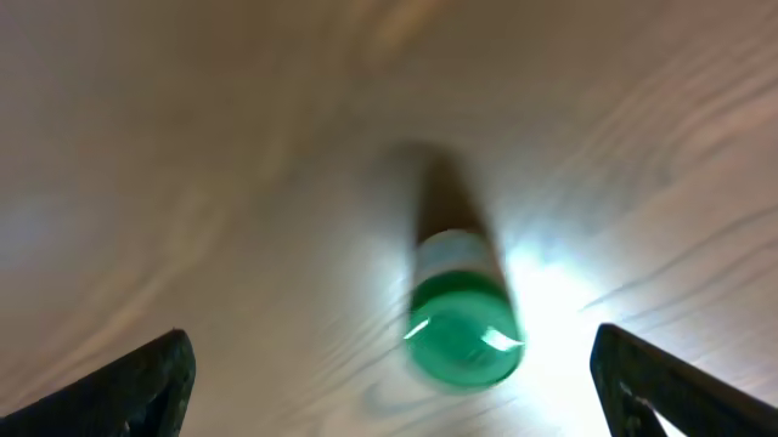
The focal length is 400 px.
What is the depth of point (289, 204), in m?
0.288
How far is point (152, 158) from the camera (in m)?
0.288
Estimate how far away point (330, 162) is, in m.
0.272
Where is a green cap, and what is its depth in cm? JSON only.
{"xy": [463, 339], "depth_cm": 19.2}
